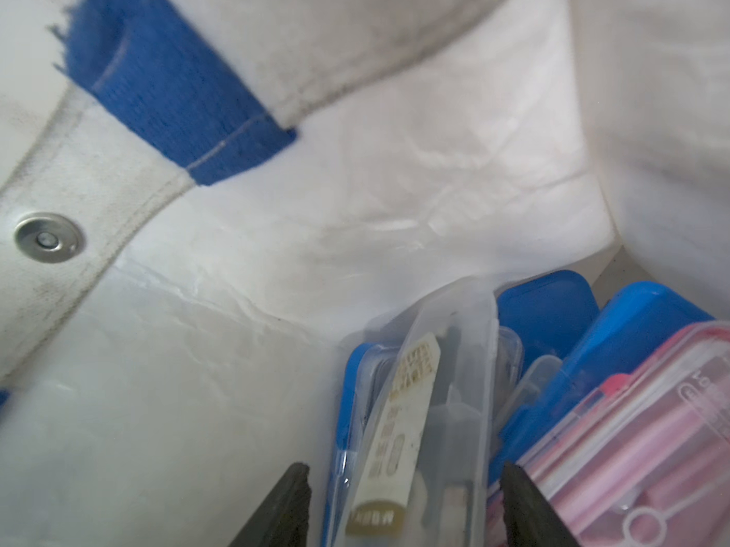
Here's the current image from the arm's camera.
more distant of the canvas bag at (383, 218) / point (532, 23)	canvas bag at (383, 218)
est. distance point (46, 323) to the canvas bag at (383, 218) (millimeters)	100
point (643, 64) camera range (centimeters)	4
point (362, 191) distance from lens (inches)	3
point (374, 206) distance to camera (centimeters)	9
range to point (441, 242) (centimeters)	10
